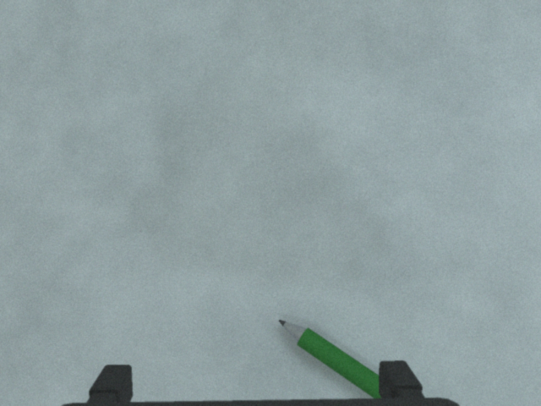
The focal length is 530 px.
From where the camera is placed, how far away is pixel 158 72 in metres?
0.305

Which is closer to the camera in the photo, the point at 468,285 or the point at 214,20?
the point at 468,285

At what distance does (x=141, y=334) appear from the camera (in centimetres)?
27.0

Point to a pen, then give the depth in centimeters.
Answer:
(335, 359), 23.8 centimeters

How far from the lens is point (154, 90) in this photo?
0.303m

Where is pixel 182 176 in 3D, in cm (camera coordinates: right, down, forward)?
(-4.8, -1.4, 28.7)

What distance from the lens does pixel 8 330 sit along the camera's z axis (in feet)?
0.941

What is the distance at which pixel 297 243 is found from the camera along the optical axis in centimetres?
26.4

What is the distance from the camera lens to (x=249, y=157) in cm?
28.1

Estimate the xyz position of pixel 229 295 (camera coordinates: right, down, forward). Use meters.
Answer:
(-0.021, 0.046, 0.265)

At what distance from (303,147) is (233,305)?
0.289 ft

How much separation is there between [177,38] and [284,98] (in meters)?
0.077

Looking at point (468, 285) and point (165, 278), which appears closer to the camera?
point (468, 285)

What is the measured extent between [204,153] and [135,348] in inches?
4.25

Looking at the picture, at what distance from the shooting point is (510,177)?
0.251m

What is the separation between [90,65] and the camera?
317 millimetres

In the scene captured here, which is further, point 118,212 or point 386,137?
point 118,212

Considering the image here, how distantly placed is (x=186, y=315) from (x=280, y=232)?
6.4cm
